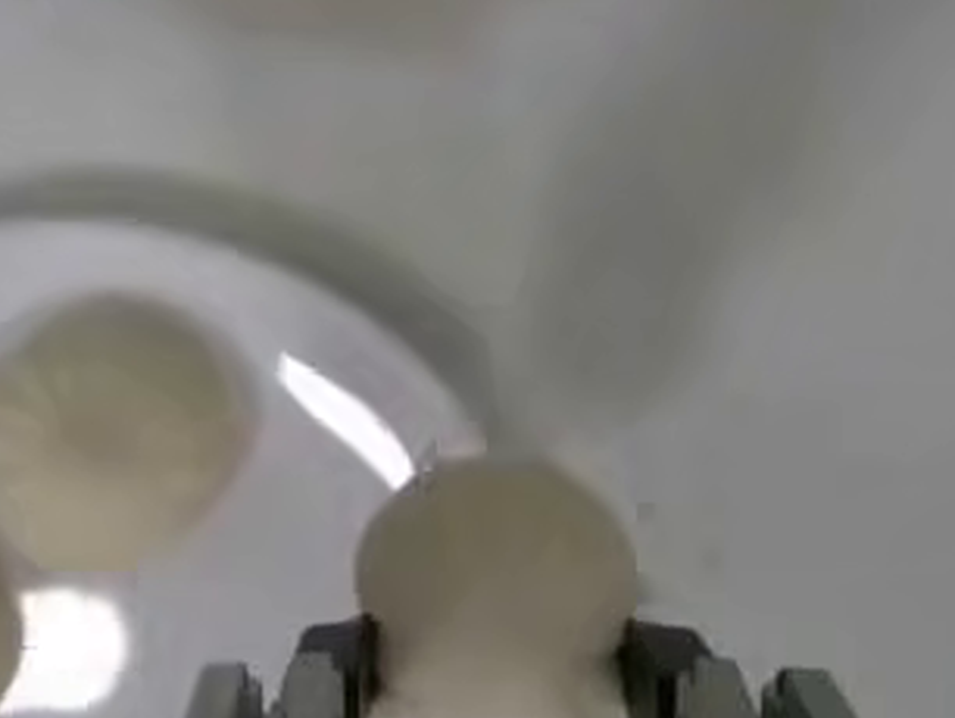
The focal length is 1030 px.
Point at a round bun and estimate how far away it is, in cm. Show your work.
Pixel: (107, 426)
Edge pixels: (35, 333), (173, 541)
Apparent span = √((173 − 35)² + (541 − 333)²) = 250 px
Physical span ≈ 9.4 cm
Depth = focal length × physical span ÷ apparent span = 1030 × 9.4 ÷ 250 = 38.7 cm
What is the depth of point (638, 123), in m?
0.444
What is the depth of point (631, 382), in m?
0.442
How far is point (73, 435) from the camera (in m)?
0.382
